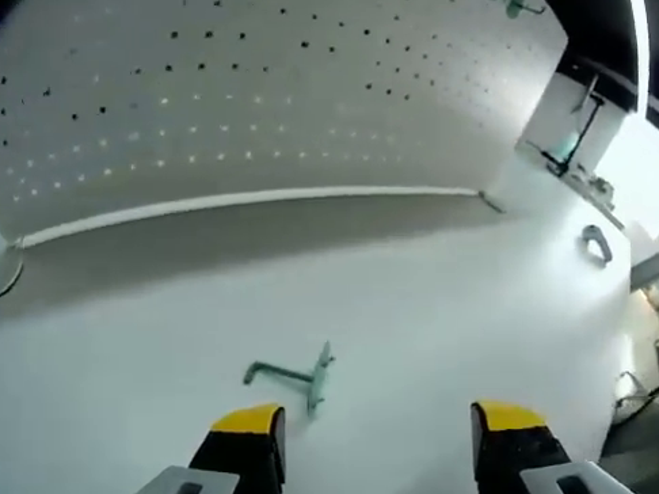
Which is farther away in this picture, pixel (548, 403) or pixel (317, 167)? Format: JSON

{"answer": "pixel (317, 167)"}

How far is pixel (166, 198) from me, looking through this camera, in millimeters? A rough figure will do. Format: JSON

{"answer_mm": 226}

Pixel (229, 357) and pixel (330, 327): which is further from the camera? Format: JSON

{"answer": "pixel (330, 327)"}

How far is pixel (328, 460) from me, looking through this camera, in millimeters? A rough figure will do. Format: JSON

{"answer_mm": 116}

